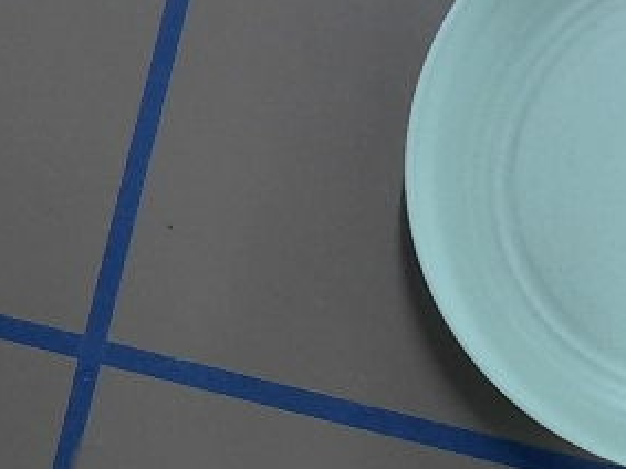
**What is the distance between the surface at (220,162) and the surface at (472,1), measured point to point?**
12.4 centimeters

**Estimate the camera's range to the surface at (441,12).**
42.5 centimeters

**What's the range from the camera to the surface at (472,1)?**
39.4 centimeters

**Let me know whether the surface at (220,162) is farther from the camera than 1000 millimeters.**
No

